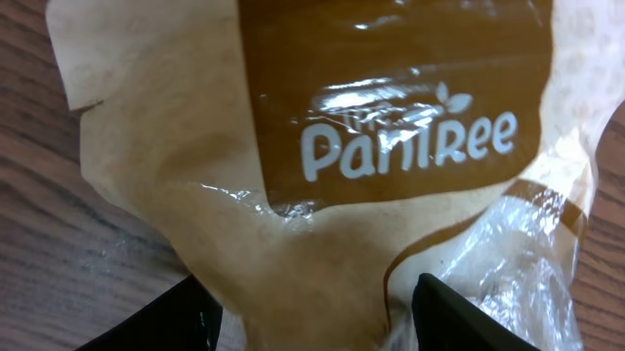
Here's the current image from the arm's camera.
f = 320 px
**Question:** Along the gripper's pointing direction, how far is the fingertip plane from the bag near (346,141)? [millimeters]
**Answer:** About 12 mm, forward only.

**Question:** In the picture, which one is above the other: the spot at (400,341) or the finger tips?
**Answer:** In the picture, the finger tips are above the spot at (400,341).

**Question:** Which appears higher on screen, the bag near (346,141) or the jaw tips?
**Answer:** In the camera image, the bag near (346,141) appears higher than the jaw tips.

